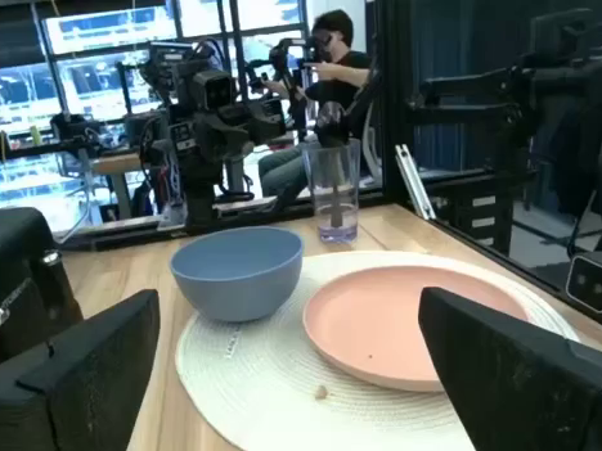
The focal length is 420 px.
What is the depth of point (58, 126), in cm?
369.1
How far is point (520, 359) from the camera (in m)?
0.072
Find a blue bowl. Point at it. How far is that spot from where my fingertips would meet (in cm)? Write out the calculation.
Where the fingertips would meet: pixel (290, 308), depth ≈ 11.0 cm
Blue bowl: pixel (238, 288), depth ≈ 40.7 cm
Forward = object depth - fingertip depth = 40.7 - 11.0 = 29.7 cm
Right of the fingertips ≈ -2.3 cm
Down from the fingertips ≈ 3.2 cm
Distance = √(forward² + right² + down²) = √(29.7² + (-2.3)² + 3.2²) = 30.0 cm
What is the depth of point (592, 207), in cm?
111.9
